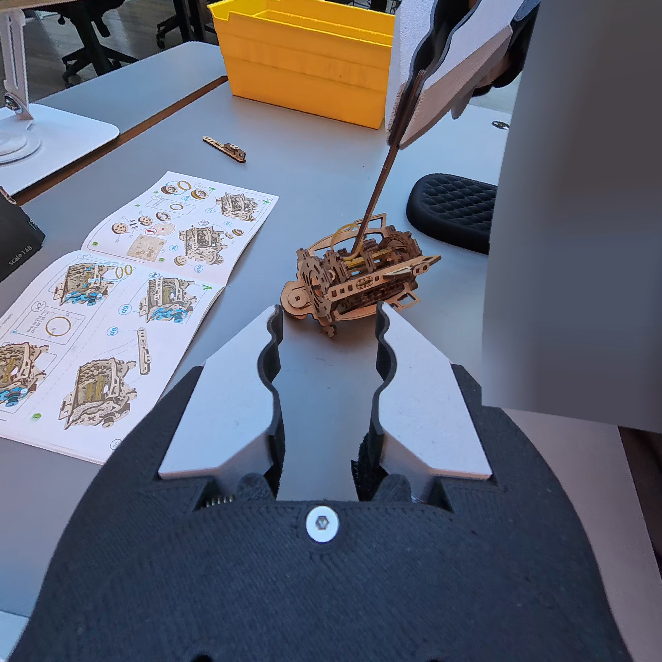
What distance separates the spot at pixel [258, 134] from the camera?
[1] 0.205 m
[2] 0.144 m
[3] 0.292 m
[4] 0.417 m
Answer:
[4] 0.417 m
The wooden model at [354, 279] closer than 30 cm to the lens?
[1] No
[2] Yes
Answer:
[2] Yes
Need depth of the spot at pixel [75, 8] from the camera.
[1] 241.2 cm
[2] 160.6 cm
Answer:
[2] 160.6 cm
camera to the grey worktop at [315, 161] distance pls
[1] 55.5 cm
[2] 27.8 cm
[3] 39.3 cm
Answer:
[3] 39.3 cm
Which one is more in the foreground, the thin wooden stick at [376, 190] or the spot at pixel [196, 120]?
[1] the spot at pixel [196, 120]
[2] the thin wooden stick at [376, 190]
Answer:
[2] the thin wooden stick at [376, 190]
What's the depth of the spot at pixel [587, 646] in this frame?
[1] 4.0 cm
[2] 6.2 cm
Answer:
[1] 4.0 cm
